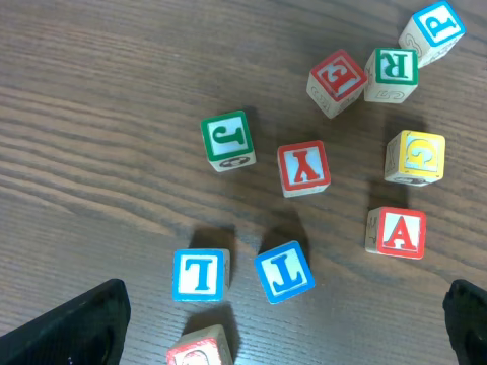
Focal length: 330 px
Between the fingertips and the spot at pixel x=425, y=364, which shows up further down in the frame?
The spot at pixel x=425, y=364
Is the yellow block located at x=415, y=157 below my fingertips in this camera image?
No
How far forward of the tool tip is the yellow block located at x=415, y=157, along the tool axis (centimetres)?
Approximately 13 centimetres
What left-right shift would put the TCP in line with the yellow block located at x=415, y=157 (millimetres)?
87 millimetres right
